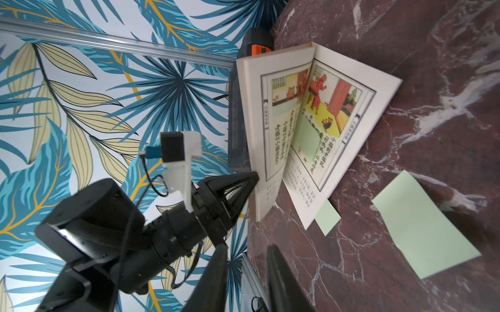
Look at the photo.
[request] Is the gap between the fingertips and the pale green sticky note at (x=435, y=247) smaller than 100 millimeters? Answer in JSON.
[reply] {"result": false}
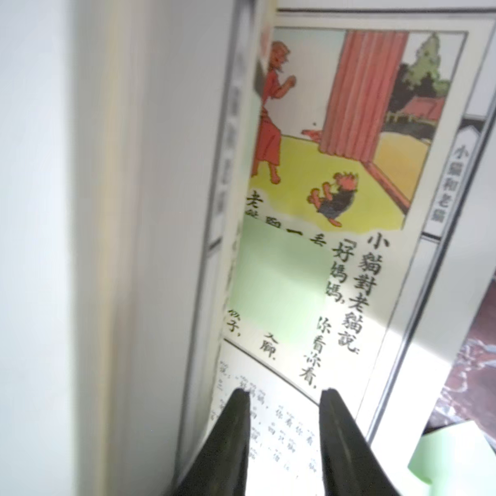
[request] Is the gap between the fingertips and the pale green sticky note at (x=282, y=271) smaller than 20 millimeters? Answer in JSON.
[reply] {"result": false}
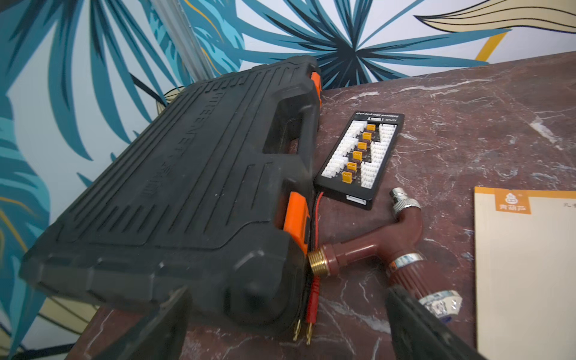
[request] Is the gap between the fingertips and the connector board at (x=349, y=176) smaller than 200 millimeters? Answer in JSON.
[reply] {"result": true}
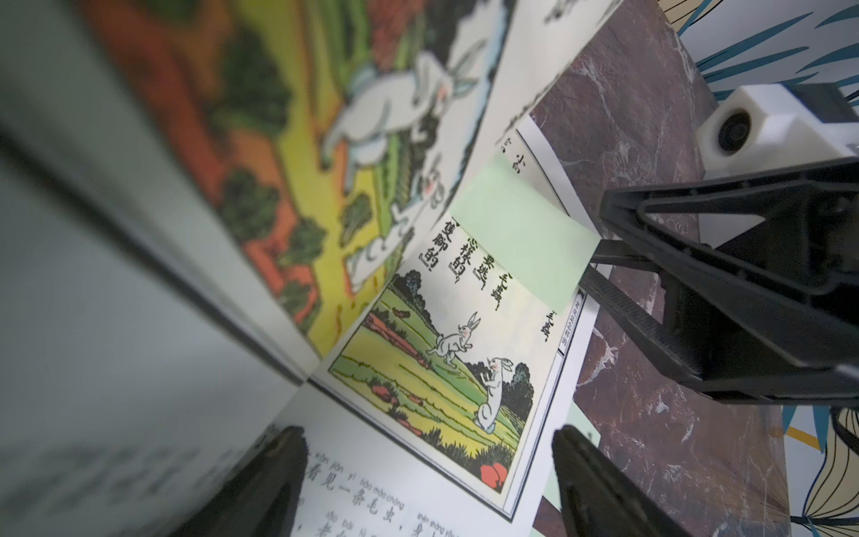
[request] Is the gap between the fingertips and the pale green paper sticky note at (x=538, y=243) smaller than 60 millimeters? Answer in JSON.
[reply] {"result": false}
